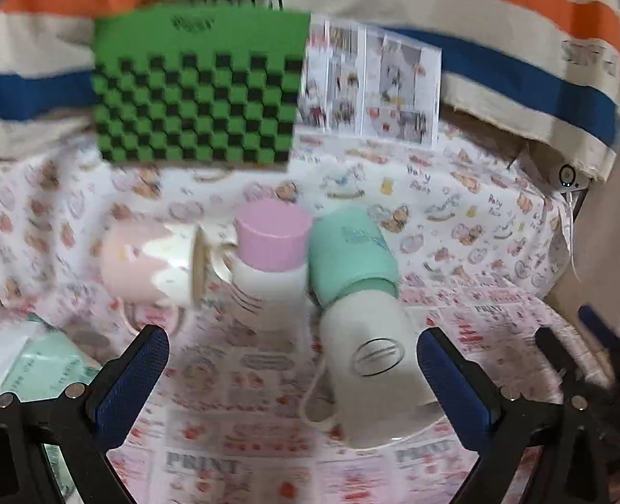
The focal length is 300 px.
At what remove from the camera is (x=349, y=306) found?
230mm

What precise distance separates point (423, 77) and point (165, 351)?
0.44 m

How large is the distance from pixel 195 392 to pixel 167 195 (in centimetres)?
18.1

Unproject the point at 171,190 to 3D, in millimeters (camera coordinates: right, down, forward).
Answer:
(-130, -58, 251)

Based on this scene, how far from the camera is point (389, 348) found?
186 millimetres

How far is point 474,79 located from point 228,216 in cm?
38.6

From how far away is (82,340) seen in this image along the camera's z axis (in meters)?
0.21

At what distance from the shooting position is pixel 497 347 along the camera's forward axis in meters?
0.30

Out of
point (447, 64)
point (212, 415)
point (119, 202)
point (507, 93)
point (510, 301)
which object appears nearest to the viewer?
point (212, 415)

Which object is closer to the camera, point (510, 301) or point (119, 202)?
point (119, 202)

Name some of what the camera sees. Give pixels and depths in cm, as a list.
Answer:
- white cup (376, 363): 18.0 cm

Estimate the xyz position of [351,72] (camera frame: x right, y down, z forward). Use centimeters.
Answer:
(5.6, -22.5, 32.1)

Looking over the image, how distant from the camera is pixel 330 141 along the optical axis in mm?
313

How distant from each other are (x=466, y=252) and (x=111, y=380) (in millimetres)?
430

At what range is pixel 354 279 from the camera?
0.25 metres

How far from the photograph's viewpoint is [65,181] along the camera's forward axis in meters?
0.23

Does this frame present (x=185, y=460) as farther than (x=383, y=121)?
No

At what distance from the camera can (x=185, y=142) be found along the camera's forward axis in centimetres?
21.5
